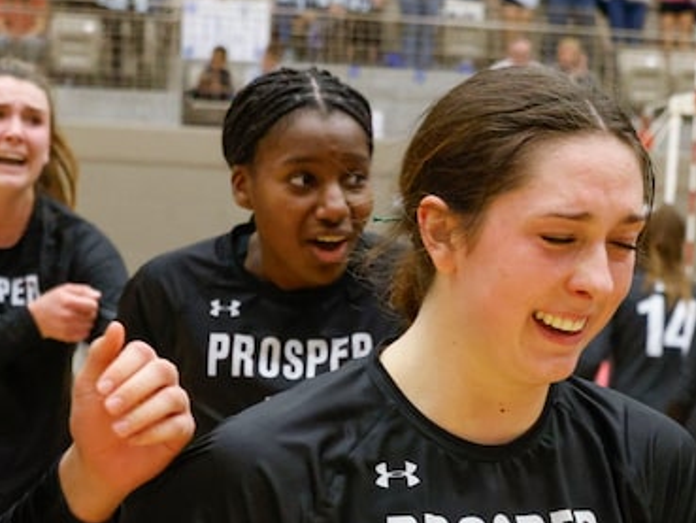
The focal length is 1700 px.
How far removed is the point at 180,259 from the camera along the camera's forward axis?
12.1ft

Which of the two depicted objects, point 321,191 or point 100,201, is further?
point 100,201

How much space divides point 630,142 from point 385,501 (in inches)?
21.1

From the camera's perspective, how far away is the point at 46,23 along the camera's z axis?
40.8ft

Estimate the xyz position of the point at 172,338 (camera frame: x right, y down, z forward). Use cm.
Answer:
(-37, 16, 360)

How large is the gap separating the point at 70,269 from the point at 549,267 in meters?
2.78

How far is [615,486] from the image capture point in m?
2.07

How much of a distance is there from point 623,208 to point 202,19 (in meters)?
10.8

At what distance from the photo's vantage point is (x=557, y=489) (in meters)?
2.04

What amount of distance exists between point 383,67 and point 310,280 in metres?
9.34

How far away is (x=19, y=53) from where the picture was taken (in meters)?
12.3

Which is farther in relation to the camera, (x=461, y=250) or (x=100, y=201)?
(x=100, y=201)

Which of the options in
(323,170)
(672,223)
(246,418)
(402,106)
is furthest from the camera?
(402,106)

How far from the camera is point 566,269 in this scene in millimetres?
1974

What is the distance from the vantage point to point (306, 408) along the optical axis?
6.61ft

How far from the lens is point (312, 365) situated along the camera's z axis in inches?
138

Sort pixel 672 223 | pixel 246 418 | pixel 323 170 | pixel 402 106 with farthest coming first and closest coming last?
pixel 402 106, pixel 672 223, pixel 323 170, pixel 246 418

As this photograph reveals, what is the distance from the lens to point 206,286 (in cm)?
362

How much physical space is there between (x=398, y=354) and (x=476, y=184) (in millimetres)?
236

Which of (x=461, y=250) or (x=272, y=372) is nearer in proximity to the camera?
(x=461, y=250)

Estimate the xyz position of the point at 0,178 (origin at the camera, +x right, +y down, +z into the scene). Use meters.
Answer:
(-0.88, -0.21, 4.40)

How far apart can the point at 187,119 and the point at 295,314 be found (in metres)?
9.46

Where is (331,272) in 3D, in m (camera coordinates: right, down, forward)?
(-0.03, 0.02, 3.49)
